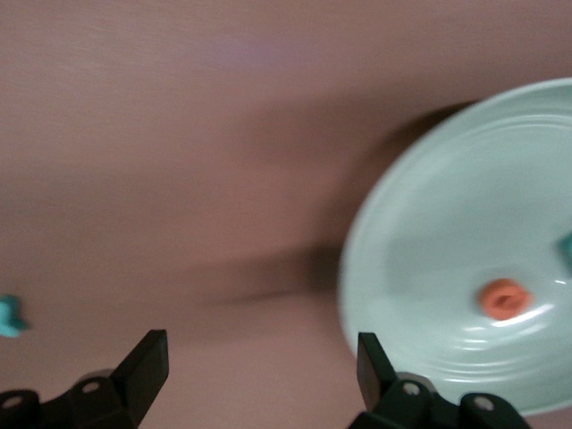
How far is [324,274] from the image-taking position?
208 mm

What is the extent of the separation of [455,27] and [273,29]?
85 mm

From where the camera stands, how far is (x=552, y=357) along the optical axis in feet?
0.719

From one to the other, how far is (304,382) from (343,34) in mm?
217

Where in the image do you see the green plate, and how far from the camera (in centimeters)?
[447, 206], 18.8 centimeters

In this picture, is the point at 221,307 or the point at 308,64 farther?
the point at 221,307

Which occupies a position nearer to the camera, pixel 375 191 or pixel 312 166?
pixel 375 191

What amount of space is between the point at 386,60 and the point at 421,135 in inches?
1.64

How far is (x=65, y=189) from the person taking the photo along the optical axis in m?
0.190

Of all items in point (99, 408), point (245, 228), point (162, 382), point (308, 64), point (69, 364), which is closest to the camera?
point (99, 408)

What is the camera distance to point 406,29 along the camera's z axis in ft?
0.526

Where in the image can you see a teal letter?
(567, 250)

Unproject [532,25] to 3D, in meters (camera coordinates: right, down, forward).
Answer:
(0.113, -0.089, 0.159)

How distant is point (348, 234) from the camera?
199 millimetres

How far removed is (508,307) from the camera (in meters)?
0.206

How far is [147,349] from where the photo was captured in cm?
13.1

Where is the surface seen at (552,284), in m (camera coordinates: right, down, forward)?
(0.159, 0.041, 0.206)

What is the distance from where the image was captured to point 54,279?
0.211 meters
